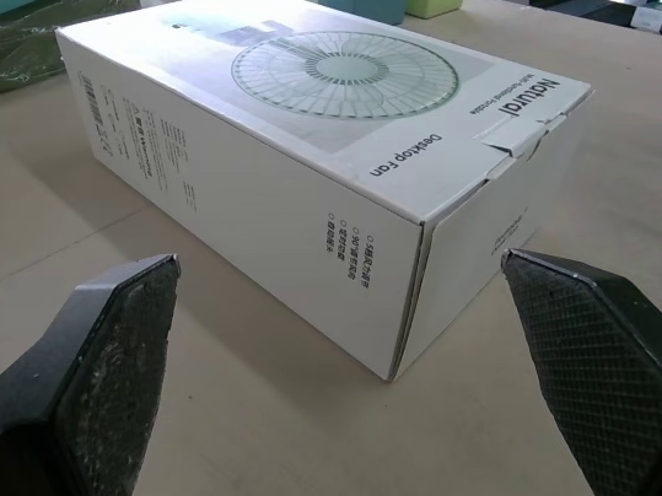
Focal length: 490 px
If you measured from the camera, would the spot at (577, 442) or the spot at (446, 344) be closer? the spot at (577, 442)
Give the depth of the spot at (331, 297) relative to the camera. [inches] 7.7 in
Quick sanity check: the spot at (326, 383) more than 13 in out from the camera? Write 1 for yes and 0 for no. 0
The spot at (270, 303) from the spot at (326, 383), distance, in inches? 1.9 in
